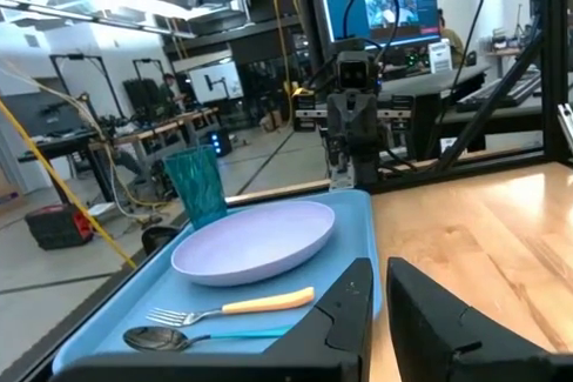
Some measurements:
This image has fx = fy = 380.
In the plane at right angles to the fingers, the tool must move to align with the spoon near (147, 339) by 21.8 cm to the left and 20.2 cm down.
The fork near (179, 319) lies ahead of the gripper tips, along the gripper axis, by 29.4 cm.
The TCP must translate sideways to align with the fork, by 21.4 cm to the left.
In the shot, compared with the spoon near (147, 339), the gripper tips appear higher.
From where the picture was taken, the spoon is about 39.6 cm away.
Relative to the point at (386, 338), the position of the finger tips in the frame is higher.
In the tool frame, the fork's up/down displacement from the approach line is 22.1 cm down.
